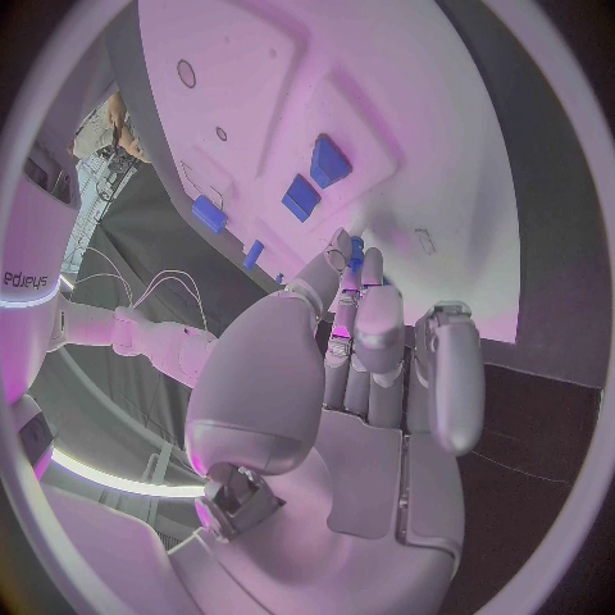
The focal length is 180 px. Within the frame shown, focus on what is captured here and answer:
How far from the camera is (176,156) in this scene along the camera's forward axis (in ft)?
0.59

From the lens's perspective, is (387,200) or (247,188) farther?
(247,188)

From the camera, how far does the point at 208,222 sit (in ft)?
0.85

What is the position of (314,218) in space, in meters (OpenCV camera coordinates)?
(0.003, -0.062, 0.140)

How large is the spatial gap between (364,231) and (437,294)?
79 mm

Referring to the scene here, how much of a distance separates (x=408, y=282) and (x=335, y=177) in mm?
105

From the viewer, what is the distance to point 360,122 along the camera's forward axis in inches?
2.42

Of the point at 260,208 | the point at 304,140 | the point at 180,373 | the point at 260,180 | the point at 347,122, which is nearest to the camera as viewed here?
the point at 347,122

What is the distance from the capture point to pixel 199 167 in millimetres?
150

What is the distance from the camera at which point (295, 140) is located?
0.09 meters

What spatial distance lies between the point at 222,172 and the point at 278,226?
0.09 metres

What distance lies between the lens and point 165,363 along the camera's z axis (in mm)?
301

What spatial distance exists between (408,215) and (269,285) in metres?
0.54

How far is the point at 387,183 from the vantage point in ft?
0.28

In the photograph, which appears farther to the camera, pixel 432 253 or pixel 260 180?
pixel 260 180

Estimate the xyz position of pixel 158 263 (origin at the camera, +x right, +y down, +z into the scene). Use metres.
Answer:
(-1.023, -0.245, 0.880)

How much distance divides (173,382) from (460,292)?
5.343 feet

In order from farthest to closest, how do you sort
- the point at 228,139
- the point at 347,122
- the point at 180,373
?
the point at 180,373
the point at 228,139
the point at 347,122

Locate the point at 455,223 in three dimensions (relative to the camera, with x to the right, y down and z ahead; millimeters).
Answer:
(85, -40, 77)

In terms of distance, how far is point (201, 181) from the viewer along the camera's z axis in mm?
169

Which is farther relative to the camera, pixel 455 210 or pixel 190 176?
pixel 190 176

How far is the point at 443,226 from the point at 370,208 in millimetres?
49

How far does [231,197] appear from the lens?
0.20 meters
